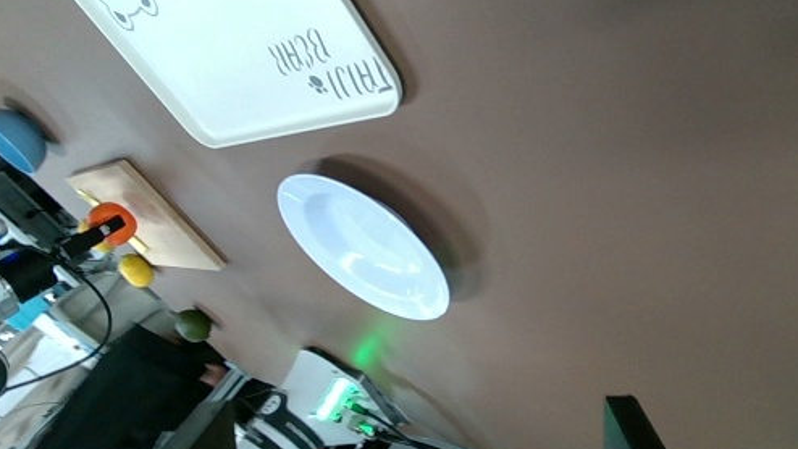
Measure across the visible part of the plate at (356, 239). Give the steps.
Actual size: about 21.4 cm
Edge pixels: (286, 179), (441, 312)
Size in pixels = sqrt((441 - 286)^2 + (312 - 179)^2) = 204 px
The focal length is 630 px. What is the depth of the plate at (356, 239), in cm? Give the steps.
Depth = focal length * actual size / size in pixels = 630 * 21.4 / 204 = 66.1 cm
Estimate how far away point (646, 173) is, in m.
0.43
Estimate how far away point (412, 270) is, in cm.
67.3
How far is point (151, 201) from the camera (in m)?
1.01
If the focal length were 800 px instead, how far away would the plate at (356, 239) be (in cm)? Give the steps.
Depth = focal length * actual size / size in pixels = 800 * 21.4 / 204 = 83.9 cm
